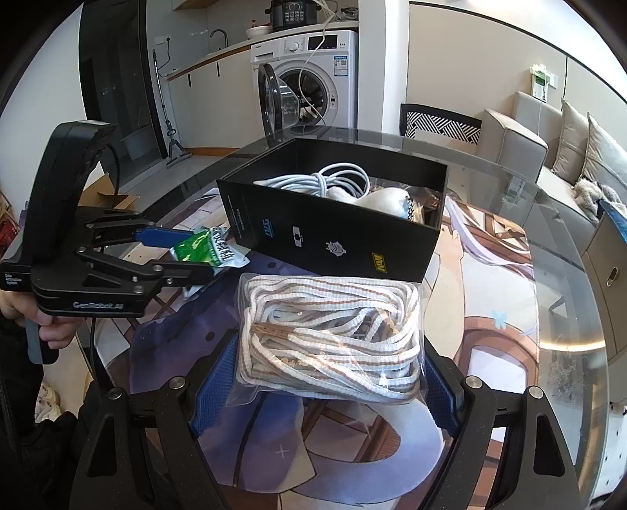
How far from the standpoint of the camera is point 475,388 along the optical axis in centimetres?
6.6

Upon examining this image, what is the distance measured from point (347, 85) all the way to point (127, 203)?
1192 millimetres

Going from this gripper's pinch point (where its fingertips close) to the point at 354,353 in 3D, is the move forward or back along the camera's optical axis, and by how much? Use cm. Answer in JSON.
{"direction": "back", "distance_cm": 3.5}

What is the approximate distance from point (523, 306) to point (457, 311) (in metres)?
0.079

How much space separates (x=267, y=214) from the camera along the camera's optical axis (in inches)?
7.03

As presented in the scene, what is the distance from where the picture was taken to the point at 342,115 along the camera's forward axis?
3.238 feet

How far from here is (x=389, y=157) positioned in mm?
213

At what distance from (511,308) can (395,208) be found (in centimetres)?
14.7

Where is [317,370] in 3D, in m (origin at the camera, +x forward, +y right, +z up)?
(0.090, -0.003, -0.039)

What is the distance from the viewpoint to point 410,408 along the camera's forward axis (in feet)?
0.404

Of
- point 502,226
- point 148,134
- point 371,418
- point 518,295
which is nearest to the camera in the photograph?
point 371,418

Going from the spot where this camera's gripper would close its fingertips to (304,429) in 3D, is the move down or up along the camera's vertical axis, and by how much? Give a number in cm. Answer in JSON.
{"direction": "down", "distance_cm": 5.5}

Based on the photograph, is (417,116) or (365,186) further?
(417,116)

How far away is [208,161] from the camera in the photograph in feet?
5.429

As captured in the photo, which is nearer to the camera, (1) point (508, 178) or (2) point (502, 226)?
(2) point (502, 226)

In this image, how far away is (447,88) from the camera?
1014mm

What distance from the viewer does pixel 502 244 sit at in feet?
0.729

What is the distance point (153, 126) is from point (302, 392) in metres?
2.531

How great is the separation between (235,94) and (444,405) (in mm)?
1812

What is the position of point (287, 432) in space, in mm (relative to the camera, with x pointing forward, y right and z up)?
(117, -22, -94)

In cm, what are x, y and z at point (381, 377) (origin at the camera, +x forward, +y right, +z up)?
(8.7, 2.2, -4.2)

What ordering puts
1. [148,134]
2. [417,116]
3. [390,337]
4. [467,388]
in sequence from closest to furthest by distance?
[467,388]
[390,337]
[417,116]
[148,134]

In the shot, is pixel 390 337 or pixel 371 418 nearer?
pixel 390 337

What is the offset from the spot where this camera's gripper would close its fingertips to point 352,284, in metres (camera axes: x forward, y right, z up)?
(-0.014, 0.012, 0.030)

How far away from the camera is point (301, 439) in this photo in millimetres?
114

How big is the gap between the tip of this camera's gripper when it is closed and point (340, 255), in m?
0.065

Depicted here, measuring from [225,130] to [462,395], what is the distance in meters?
1.992
